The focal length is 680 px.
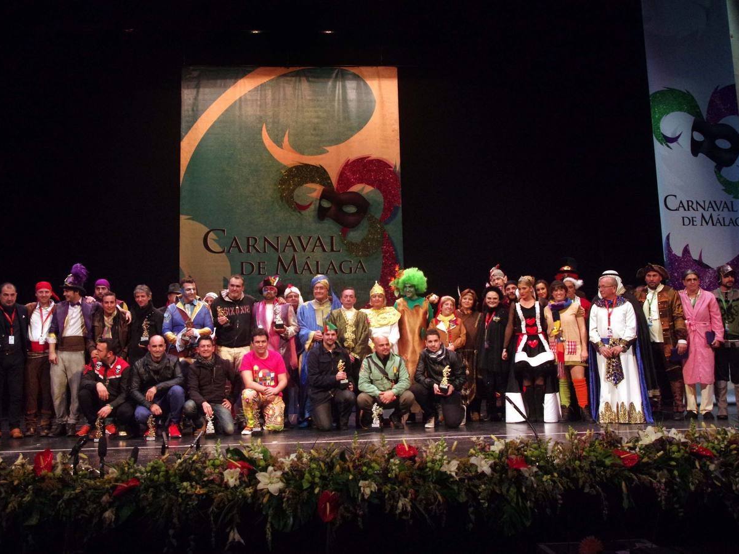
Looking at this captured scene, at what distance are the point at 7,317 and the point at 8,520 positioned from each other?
12.9ft

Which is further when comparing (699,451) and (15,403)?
(15,403)

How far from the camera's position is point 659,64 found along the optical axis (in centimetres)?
827

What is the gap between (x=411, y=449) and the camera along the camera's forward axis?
2.94 meters

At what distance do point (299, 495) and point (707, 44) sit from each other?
7996 mm

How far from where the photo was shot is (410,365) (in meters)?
6.98

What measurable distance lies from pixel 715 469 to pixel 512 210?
5931 mm

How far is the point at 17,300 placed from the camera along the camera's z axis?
8.10 meters

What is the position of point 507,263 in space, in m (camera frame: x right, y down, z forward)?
(1.73, -0.17, 8.61)

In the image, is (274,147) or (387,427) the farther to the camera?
(274,147)

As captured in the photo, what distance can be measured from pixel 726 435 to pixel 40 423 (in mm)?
5445

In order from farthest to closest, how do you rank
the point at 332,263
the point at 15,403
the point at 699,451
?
1. the point at 332,263
2. the point at 15,403
3. the point at 699,451

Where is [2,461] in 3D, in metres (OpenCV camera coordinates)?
(-1.55, 0.78, 2.83)

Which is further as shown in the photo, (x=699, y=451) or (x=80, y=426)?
(x=80, y=426)

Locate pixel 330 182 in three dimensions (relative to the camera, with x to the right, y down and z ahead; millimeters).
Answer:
(-487, -1176, 8451)

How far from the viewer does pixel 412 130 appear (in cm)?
869

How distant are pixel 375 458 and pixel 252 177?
6.06 m

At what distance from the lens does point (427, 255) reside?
8.59m

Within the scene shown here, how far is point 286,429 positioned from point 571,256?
444cm

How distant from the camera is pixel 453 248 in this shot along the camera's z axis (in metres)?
8.59

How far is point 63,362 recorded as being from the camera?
6.18m

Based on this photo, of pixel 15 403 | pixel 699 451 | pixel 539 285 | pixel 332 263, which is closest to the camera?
pixel 699 451

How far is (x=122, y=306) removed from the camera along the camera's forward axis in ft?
21.8
